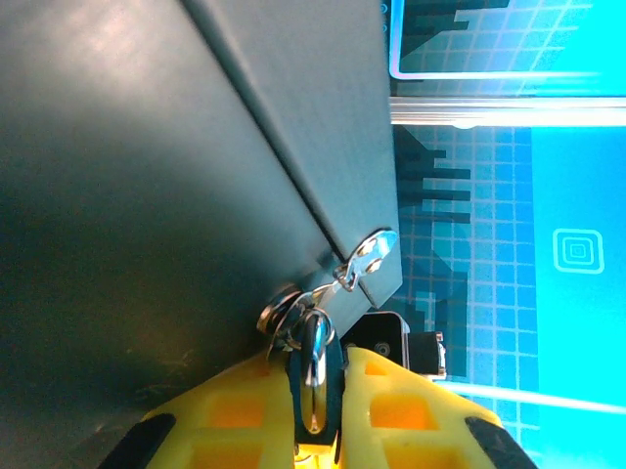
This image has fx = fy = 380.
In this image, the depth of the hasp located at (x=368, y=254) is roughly 106 mm.
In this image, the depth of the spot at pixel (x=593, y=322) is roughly 610 mm.
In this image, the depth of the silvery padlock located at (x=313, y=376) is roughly 67 mm.
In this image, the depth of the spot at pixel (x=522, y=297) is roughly 643 mm.
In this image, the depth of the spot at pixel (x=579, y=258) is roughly 642 mm.
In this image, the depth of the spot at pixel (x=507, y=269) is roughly 660 mm.
